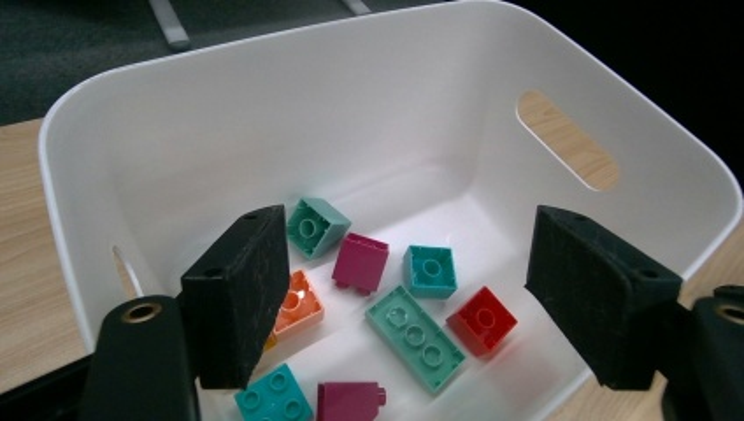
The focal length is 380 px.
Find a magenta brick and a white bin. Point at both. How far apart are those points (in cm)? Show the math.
Magenta brick: at (362, 253), depth ≈ 25.2 cm
White bin: at (351, 111), depth ≈ 24.5 cm
Offset in the image plane ≈ 9.2 cm
Depth offset = 25.2 − 24.5 = 0.7 cm
Total distance = √(offset in the image plane² + depth offset²) = √(9.2² + 0.7²) = 9.2 cm
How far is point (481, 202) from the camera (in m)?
0.323
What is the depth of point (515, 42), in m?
0.245
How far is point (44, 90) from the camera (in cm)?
113.6
